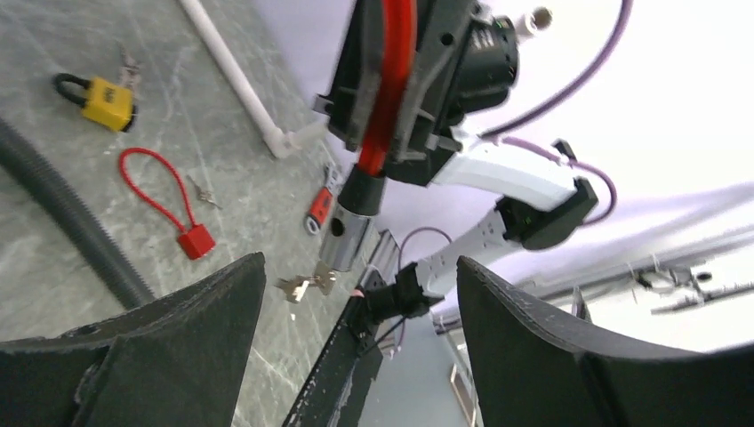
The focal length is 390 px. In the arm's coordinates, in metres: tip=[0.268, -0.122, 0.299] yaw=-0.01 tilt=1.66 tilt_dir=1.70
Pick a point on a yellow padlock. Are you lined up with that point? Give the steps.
Yellow padlock: pixel (108, 108)
Going straight down, the gripper lands at: (12, 418)
Error right in the picture ≈ -0.099 m (measured parallel to the ground, though from here the point appears right of the landing spot)
Error up in the picture ≈ 0.253 m
Picture right, in the arm's axes = (cos(yaw), sin(yaw)) = (cos(-0.01), sin(-0.01)) = (1.000, -0.010)
Picture up, in the arm's axes = (-sin(yaw), cos(yaw)) = (0.010, 1.000)
Move = error right × picture right + error up × picture up = -0.099 × (1.000, -0.010) + 0.253 × (0.010, 1.000) = (-0.096, 0.254) m
New position = tip + move = (0.268, -0.122) + (-0.096, 0.254) = (0.172, 0.132) m
Distance to move = √((-0.096)² + 0.254²) = 0.272 m
Lined up (within 0.02 m)? 0.272 ≥ 0.02, so no
